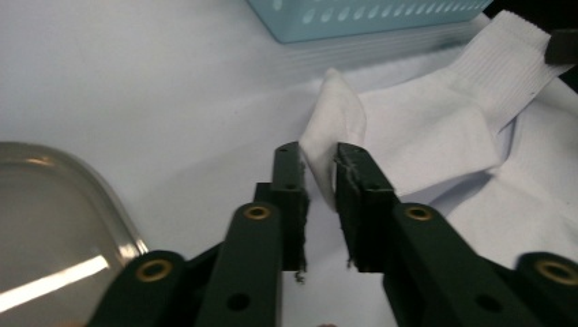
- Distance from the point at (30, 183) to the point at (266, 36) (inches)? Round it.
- 6 in
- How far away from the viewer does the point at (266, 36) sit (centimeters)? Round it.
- Maybe 19 cm.
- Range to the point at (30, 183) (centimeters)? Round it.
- It's 10 cm away.
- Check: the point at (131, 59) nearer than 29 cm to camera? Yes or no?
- Yes.
